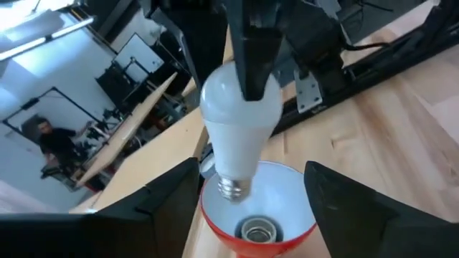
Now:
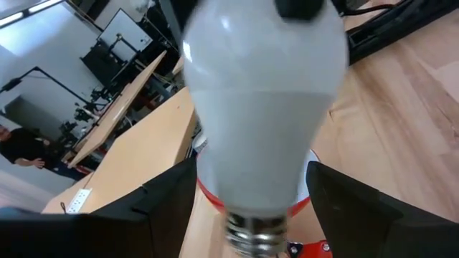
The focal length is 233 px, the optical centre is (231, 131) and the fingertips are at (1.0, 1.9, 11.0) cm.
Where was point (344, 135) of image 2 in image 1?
[347, 165]
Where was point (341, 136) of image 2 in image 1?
[343, 166]
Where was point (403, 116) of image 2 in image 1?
[401, 149]
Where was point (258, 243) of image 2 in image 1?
out of view
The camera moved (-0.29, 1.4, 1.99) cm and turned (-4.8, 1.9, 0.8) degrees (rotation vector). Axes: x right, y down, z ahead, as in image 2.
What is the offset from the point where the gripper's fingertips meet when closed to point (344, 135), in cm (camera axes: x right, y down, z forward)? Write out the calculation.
Same point in image 1: (347, 165)
Lens distortion: small
Without the rotation = (347, 165) rotated by (4.8, -1.9, -0.8) degrees = (337, 143)
Disparity in y = 143 - 135 = 8 px, too small to triangulate
Estimated depth ≈ 32.4 cm
Right of the camera ≈ 15.9 cm
Down from the camera ≈ 0.6 cm
Offset = (right, down, depth) - fingertips = (15.9, 0.6, 32.4) - (1.0, 1.9, 11.0) = (14.9, -1.3, 21.4) cm
Between the fingers? no
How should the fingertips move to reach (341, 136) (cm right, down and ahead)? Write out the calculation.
Same point in image 1: (343, 166)
Lens distortion: small
Without the rotation = (343, 166) rotated by (4.8, -1.9, -0.8) degrees = (333, 144)
Disparity in x = 333 - 341 = -8 px, too small to triangulate
Estimated depth ≈ 32.7 cm
Right of the camera = (x - centre x) * depth / focal length = (341 - 231) * 32.7 / 233 = 15.4 cm
Down from the camera = (y - centre y) * depth / focal length = (136 - 131) * 32.7 / 233 = 0.7 cm
Offset = (right, down, depth) - fingertips = (15.4, 0.7, 32.7) - (1.0, 1.9, 11.0) = (14.4, -1.2, 21.7) cm
Between the fingers? no
